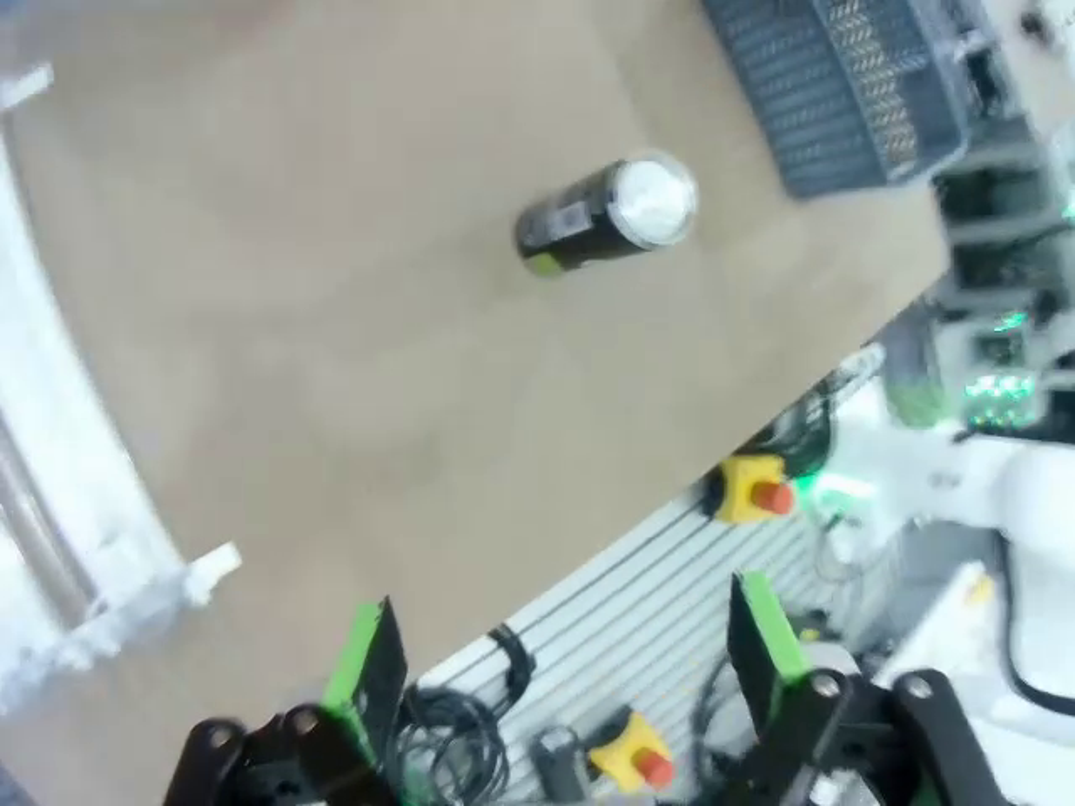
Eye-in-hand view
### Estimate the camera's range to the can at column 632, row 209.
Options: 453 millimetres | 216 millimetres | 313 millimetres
313 millimetres

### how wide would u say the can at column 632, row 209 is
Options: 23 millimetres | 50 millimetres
50 millimetres

